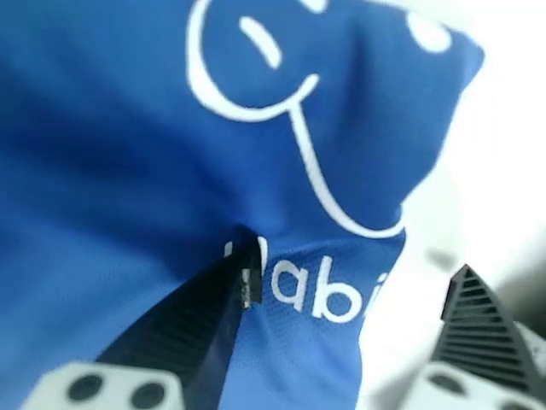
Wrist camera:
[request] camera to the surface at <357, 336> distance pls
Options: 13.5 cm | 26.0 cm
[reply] 13.5 cm
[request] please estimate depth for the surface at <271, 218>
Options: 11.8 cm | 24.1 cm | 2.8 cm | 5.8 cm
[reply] 11.8 cm
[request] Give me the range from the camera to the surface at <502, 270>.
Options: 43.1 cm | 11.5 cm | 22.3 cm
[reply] 11.5 cm
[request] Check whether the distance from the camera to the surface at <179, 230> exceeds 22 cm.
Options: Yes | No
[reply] No
